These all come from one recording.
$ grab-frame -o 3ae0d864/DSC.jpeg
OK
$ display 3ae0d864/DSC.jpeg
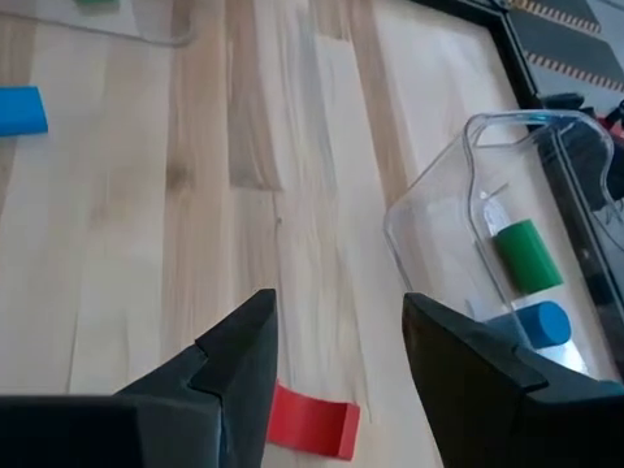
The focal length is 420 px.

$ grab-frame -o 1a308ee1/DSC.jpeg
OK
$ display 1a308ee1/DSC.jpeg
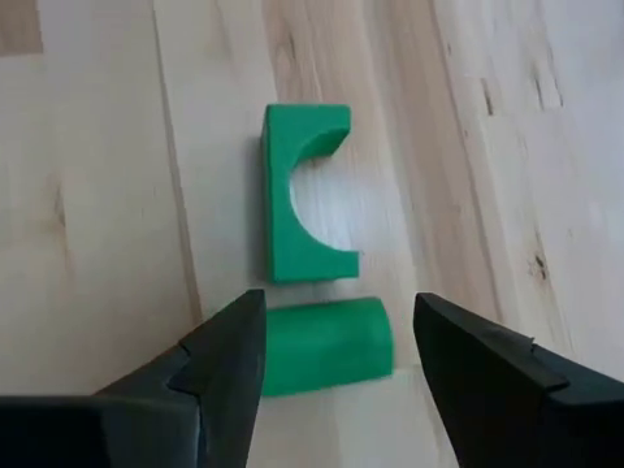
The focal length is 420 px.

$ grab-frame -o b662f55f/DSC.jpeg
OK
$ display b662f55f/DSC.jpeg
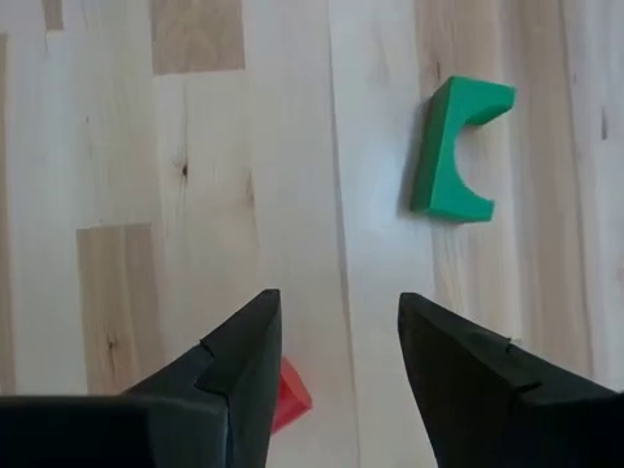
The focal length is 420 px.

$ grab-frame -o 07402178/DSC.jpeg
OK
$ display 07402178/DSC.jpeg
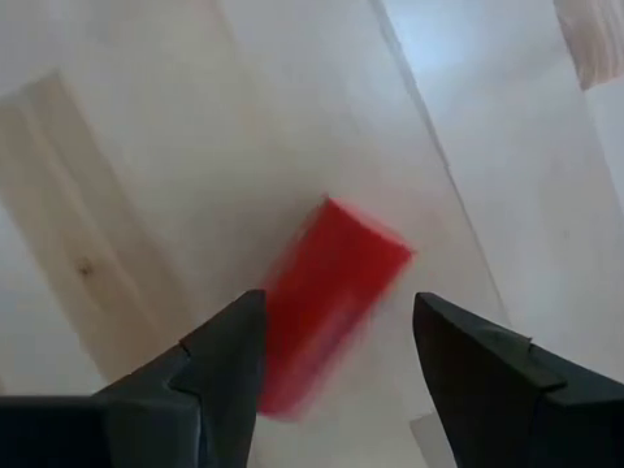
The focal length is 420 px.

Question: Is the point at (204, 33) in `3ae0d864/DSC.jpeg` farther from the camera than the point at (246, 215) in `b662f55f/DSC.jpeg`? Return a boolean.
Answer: True

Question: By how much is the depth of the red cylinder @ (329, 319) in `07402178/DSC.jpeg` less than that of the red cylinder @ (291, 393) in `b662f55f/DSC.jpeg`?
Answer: 7.2 cm.

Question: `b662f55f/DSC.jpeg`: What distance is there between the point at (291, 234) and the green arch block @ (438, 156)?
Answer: ~7.8 cm.

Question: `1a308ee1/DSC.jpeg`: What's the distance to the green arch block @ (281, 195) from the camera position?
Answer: ~14.0 cm.

